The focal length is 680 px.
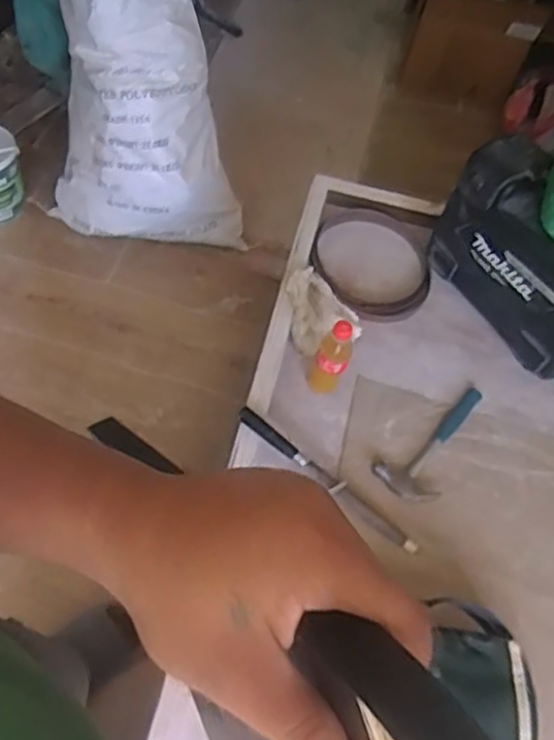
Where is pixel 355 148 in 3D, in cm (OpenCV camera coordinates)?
(22.9, -66.1, 198.1)

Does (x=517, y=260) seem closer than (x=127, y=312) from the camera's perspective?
Yes

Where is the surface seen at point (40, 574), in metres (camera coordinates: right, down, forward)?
(-0.464, 0.391, 1.343)

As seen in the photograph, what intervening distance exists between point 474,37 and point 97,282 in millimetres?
1303

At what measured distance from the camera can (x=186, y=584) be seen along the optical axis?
251 mm

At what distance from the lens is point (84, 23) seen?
4.409 feet

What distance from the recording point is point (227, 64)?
194.1 centimetres

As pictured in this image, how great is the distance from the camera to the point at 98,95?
142.8cm

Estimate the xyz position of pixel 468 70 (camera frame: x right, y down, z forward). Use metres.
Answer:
(0.562, -0.887, 1.985)

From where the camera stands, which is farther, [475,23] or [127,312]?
[475,23]

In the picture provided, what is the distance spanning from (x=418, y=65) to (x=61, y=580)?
172.5cm

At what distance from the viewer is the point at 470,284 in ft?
4.130

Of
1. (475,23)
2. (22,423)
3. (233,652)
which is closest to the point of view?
(233,652)

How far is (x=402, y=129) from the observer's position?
6.840ft

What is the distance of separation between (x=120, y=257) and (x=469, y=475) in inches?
38.25

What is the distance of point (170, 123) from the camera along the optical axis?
56.80 inches

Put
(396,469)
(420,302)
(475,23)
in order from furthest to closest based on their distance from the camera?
(475,23) > (420,302) > (396,469)

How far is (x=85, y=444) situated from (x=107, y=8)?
1.286m

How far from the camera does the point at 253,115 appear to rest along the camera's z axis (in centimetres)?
193.1

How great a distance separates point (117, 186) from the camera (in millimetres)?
1547

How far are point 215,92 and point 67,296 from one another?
2.551ft

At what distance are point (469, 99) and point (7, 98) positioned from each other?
1379mm

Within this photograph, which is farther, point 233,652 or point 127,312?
point 127,312
